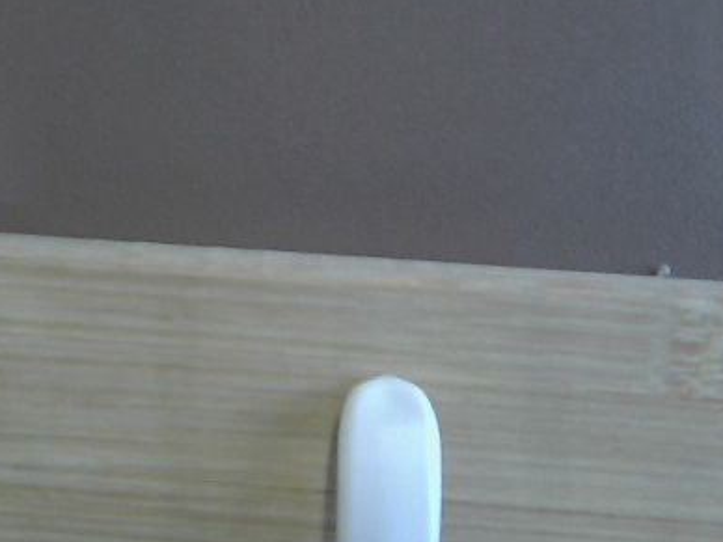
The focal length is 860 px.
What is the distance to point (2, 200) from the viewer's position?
0.164 metres

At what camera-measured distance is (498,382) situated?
0.513 ft

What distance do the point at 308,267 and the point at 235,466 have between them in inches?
1.51

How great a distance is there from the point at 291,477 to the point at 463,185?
64 millimetres

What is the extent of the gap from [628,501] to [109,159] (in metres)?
0.116

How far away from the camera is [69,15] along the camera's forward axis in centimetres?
16.1

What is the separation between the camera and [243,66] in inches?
6.45

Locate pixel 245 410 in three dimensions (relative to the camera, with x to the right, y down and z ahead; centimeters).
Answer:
(-2.1, 2.5, 15.4)

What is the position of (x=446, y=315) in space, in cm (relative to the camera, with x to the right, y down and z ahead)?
(1.5, 0.8, 15.5)

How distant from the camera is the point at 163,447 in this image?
0.506 feet

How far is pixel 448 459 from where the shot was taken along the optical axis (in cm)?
15.7

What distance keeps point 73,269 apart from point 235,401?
0.037 m

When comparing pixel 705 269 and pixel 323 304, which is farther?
pixel 705 269

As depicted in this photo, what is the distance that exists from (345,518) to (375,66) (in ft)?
0.273

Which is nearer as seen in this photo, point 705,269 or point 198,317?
point 198,317

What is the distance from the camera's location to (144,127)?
164 mm

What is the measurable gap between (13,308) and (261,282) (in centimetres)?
4.5

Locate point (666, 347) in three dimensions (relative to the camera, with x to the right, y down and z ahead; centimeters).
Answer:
(5.4, 1.3, 15.7)

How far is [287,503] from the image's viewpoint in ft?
0.514

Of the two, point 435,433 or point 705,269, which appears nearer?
point 435,433

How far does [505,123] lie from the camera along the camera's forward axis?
16.8 cm
